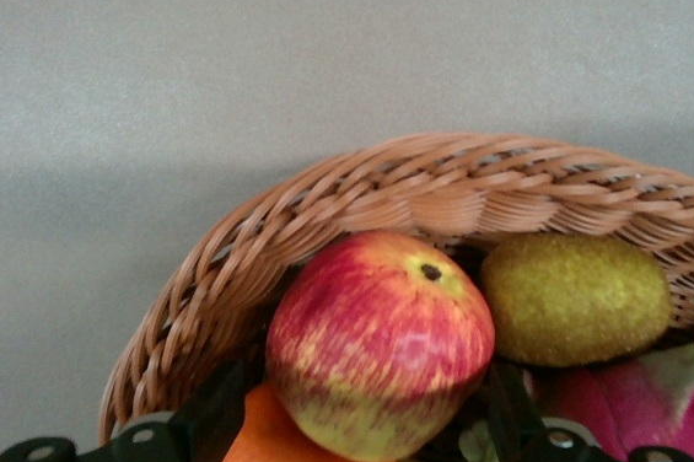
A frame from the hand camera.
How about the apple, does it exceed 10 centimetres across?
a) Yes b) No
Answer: b
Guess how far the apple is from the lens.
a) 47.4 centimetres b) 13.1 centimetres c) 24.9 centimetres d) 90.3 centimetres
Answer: b
